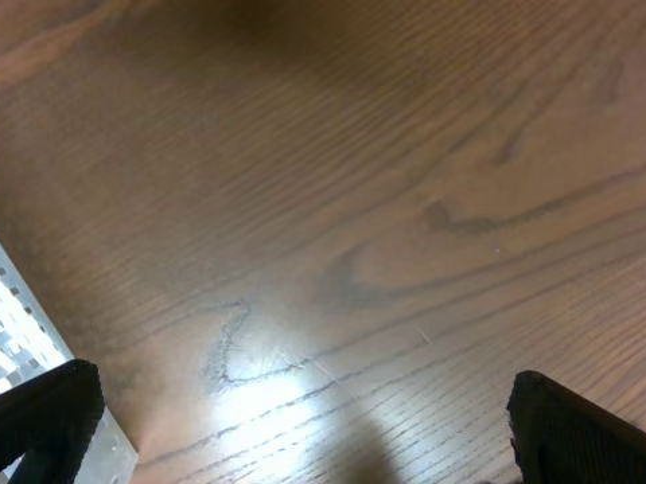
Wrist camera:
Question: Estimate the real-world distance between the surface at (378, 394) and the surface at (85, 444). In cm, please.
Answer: 22.1

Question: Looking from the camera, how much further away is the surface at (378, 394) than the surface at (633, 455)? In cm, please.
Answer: 22.1

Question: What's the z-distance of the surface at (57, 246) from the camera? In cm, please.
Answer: 25.6

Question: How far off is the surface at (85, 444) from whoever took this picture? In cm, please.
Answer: 9.0

